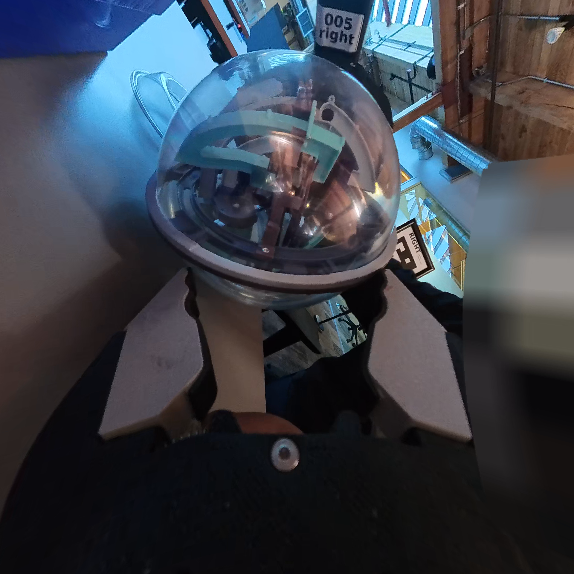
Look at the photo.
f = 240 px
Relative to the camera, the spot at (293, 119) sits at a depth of 10 centimeters.
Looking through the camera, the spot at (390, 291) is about 11 centimeters away.
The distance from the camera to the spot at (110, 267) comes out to 13 centimeters.
